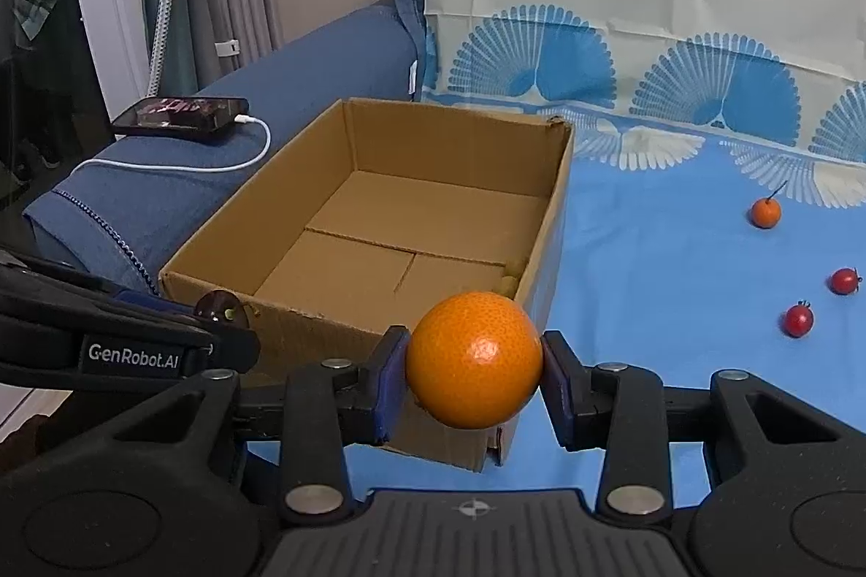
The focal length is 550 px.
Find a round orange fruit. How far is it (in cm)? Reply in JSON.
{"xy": [474, 351], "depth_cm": 12.1}
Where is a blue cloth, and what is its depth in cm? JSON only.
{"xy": [154, 209], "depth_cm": 43.7}
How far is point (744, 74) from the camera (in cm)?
74.4
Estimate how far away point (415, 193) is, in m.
0.655
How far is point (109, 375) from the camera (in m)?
0.106
